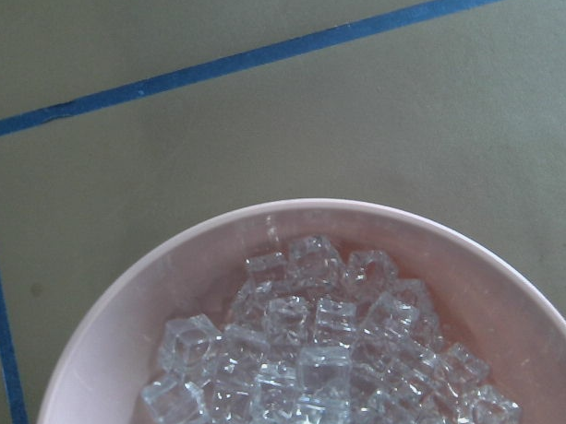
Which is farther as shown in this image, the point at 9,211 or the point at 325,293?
the point at 9,211

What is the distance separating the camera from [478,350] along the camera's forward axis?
20.0cm

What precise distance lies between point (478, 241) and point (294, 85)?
137 millimetres

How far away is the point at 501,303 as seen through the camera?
0.171 metres

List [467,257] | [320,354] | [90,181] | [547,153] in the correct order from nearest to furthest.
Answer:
[467,257] < [320,354] < [547,153] < [90,181]

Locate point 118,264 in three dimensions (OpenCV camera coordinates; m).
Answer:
(-0.097, 0.031, 0.253)

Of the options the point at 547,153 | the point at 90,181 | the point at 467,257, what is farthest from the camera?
the point at 90,181

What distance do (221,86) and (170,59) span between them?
0.035m

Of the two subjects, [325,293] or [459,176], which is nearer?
[325,293]

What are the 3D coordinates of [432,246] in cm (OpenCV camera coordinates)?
(5.9, 1.4, 16.9)

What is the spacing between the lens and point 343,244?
19.7cm

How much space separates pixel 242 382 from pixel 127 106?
6.71 inches

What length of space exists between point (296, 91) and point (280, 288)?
115 mm

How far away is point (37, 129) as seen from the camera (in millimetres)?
261

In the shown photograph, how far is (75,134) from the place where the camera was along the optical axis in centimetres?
25.8

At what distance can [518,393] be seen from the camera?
18.9cm

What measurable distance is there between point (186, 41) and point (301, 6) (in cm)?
7.1

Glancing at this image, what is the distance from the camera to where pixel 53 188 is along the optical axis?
0.258 metres

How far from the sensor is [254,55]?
0.251 meters

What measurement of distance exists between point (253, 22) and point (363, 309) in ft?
0.574

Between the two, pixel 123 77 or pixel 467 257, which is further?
pixel 123 77

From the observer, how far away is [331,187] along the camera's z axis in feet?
0.802

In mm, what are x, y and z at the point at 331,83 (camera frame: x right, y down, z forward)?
(28, -75, 246)
